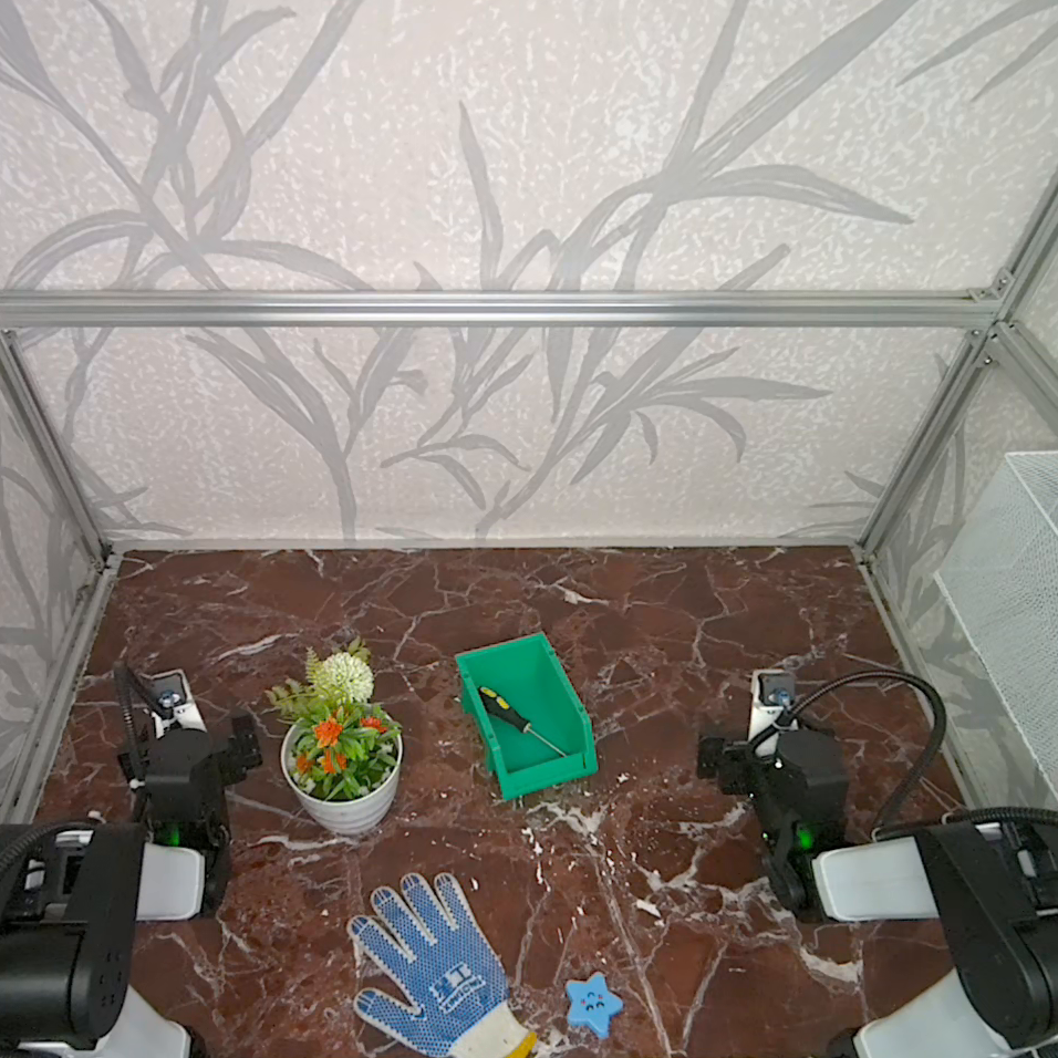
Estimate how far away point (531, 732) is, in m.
1.017
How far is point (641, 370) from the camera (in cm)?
106.1
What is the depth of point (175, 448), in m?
1.141
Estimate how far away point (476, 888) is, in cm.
90.1
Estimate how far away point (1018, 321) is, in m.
0.960
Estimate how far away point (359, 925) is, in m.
0.867
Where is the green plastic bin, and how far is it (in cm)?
(524, 707), 105.3 cm
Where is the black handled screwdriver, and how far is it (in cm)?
(499, 705), 103.0 cm
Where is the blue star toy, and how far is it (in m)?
(593, 1003), 0.811 m
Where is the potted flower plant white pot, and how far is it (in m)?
(340, 754), 0.824 m
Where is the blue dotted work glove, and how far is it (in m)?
(459, 1009), 0.818 m
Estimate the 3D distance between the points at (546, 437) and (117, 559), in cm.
67.1
